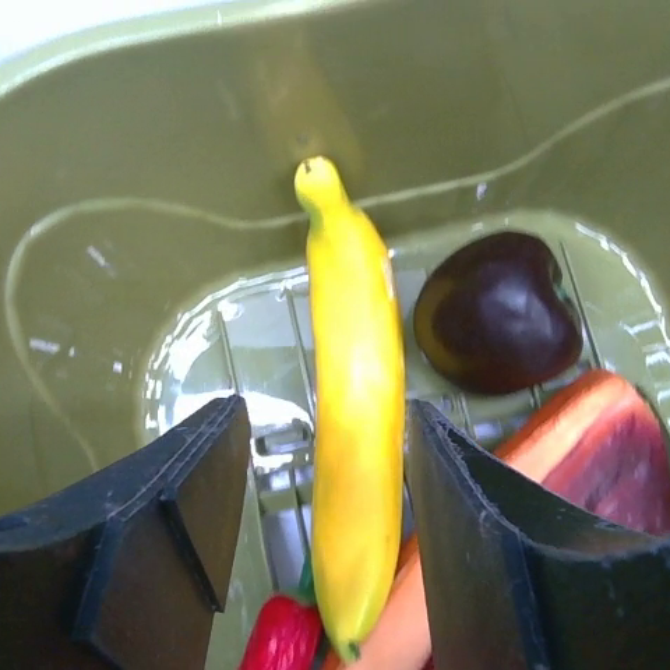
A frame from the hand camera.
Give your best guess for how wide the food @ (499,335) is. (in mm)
57
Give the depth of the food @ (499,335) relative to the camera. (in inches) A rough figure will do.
9
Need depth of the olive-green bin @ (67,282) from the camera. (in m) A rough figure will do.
0.19
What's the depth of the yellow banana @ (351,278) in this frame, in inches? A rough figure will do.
9
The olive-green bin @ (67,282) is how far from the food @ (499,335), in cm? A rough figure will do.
15
